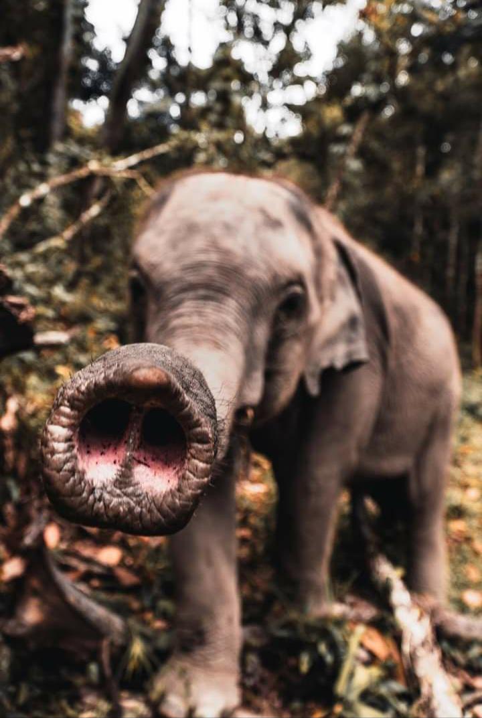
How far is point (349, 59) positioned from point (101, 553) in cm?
802

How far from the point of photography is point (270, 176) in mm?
2416

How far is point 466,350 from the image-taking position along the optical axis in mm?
11875

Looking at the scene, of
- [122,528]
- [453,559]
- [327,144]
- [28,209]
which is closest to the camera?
[122,528]

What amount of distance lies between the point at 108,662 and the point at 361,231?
12104 mm

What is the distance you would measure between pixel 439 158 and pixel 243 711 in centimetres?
1267

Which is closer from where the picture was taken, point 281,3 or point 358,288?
point 358,288

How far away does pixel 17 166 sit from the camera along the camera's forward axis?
5.29 m

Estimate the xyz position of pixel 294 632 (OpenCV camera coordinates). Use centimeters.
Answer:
(21, 110, 252)

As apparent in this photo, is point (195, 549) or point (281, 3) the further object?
point (281, 3)

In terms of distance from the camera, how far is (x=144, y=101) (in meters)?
7.17

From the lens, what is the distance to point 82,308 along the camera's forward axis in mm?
5047

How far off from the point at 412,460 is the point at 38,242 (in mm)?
3891

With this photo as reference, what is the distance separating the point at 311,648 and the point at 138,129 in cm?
665

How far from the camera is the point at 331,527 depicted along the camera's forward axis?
8.70 ft

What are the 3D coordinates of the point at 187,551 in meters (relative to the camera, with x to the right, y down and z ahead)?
(-0.19, 0.68, 2.21)

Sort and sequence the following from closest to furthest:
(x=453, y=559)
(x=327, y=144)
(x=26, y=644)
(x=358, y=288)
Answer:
(x=26, y=644) → (x=358, y=288) → (x=453, y=559) → (x=327, y=144)

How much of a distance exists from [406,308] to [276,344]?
1.38m

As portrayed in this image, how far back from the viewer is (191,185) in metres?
2.14

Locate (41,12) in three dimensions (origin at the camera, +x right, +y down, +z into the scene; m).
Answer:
(-2.40, -4.16, 7.55)

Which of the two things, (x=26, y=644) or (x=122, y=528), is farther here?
(x=26, y=644)

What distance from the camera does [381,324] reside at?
281 cm

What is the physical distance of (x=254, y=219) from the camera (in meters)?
1.98
